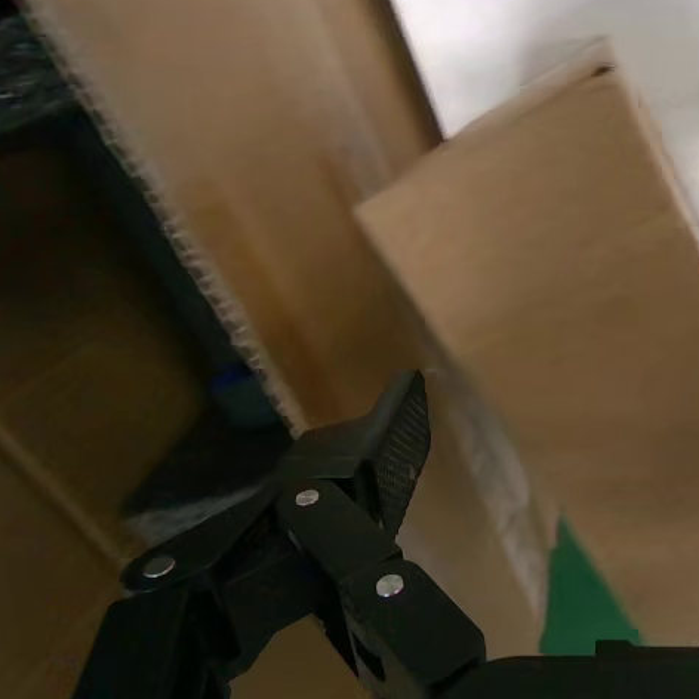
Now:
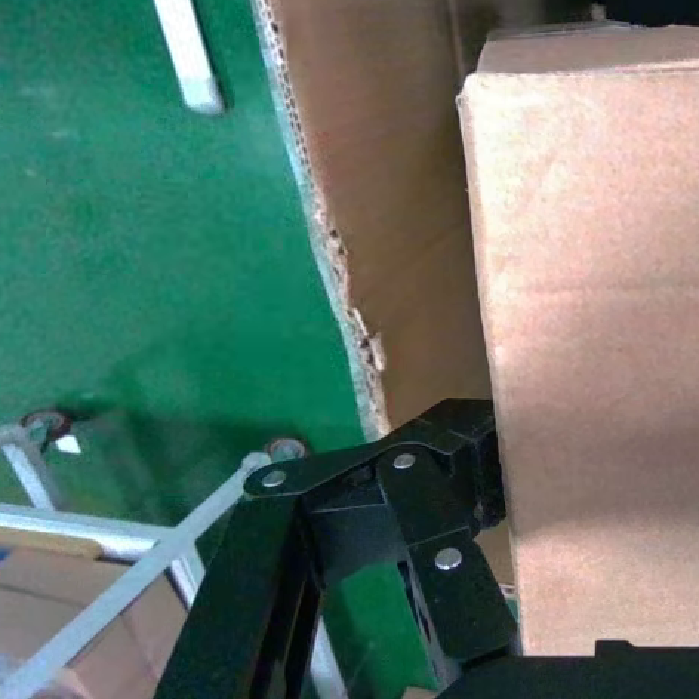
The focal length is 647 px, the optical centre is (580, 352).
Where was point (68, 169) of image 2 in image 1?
out of view
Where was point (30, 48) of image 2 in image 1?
out of view
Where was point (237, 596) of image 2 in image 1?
on the gripper
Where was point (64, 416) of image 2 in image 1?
out of view
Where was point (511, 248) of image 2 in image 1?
moved
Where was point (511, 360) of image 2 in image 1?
moved
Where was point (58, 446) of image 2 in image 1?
out of view
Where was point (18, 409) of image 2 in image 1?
out of view
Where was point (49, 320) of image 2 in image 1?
out of view
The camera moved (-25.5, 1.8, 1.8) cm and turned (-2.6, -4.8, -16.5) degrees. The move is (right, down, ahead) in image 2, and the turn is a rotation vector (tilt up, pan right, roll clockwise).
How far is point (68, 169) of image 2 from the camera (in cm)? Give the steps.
In image 1: out of view, so can't triangulate
Depth by eye ≈ 97.9 cm
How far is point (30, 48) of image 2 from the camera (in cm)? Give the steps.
In image 1: out of view, so can't triangulate
Depth by eye ≈ 88.2 cm
